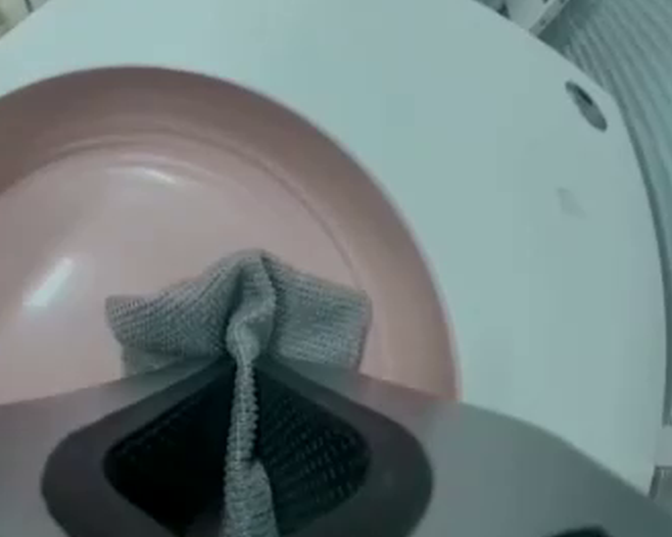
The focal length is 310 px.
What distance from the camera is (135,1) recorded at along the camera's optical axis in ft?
0.47

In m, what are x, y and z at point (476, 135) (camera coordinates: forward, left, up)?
(0.199, -0.099, 0.084)

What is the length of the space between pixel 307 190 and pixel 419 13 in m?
0.23

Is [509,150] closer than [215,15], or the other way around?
[215,15]

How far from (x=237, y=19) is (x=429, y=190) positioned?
0.573 ft

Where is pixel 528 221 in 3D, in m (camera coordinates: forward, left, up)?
(0.192, -0.123, 0.025)

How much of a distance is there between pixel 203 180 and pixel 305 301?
72mm

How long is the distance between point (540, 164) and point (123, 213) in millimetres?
270

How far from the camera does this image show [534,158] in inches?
8.40

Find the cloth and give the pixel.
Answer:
(237,319)

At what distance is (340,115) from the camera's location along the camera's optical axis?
16.7 centimetres

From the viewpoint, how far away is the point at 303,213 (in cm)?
13.9

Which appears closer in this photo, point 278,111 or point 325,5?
point 278,111

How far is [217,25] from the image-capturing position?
0.16m

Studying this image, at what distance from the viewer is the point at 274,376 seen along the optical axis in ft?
0.32

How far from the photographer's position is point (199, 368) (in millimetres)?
99

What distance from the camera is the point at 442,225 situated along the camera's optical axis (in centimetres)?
16.8
